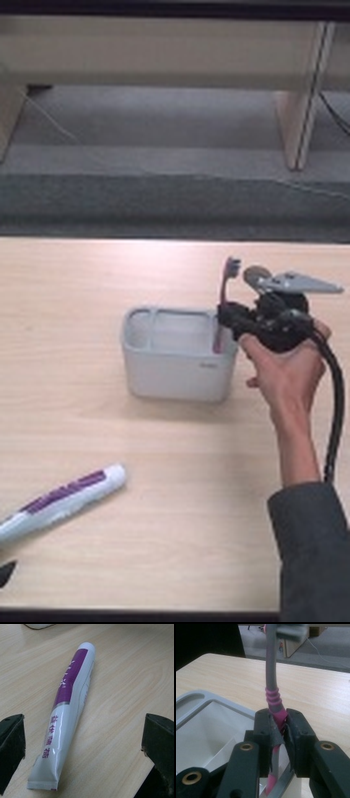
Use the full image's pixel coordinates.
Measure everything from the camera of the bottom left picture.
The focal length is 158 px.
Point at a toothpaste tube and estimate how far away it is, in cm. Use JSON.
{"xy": [69, 707], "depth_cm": 14.7}
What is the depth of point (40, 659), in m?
0.241
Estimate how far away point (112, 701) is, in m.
0.192
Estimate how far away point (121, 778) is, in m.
0.135
